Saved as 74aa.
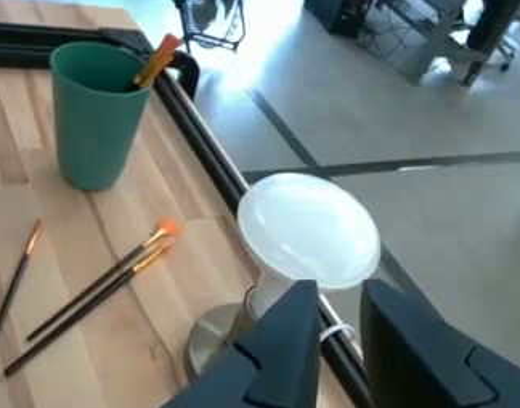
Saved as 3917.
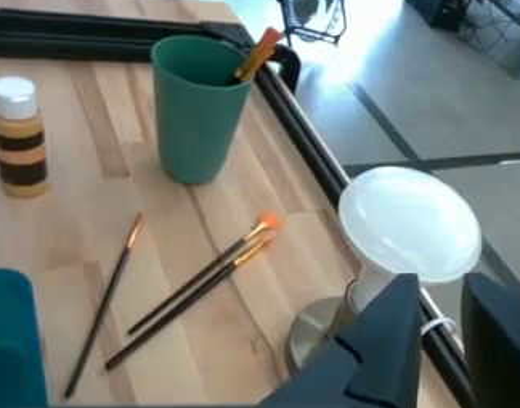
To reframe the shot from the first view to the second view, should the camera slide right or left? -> left
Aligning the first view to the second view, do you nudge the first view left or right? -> right
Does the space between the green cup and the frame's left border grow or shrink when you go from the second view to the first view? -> shrink
